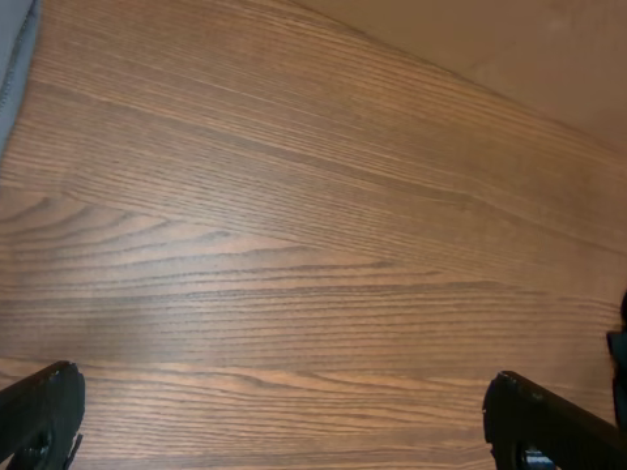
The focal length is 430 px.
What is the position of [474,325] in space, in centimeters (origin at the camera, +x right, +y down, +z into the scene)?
(19.2, 10.9, 51.9)

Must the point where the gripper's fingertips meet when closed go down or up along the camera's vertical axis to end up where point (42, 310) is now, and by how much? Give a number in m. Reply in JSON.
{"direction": "down", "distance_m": 0.022}

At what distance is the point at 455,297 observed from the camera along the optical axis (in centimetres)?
50.9

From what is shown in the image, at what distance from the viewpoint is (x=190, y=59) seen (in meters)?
0.38

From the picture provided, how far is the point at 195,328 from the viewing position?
0.36 metres

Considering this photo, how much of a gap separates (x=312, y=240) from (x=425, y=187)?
16.6cm

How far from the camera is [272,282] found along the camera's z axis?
0.40 m

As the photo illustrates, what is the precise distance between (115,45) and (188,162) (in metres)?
0.12

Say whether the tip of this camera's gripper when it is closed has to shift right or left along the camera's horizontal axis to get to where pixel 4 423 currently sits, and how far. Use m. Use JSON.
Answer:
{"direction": "left", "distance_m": 0.044}

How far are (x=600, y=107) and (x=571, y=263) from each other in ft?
0.71

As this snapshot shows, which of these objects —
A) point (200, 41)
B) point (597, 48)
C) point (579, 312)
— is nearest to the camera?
point (200, 41)

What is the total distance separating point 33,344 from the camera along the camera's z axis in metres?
0.30

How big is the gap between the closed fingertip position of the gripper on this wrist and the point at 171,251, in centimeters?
28.6

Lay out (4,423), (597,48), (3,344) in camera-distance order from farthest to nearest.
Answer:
(597,48) > (3,344) > (4,423)

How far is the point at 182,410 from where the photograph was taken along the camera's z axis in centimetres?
34.6

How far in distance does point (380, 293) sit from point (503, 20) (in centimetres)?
30.7

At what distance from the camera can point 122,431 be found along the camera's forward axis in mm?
322

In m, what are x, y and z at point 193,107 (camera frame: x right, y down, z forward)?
(-0.109, -0.116, 0.379)

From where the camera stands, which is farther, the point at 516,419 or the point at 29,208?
the point at 29,208

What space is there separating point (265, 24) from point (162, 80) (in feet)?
0.42

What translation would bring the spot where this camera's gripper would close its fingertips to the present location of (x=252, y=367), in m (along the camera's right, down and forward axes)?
(-0.048, 0.086, 0.285)

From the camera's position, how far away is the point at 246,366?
377 mm

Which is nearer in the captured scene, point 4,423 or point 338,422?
point 4,423

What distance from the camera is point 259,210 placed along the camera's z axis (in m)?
0.40

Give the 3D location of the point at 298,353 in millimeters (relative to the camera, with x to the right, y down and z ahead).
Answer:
(-15, 113, 404)

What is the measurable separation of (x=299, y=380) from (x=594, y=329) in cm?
48.2

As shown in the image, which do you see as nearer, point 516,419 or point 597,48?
point 516,419
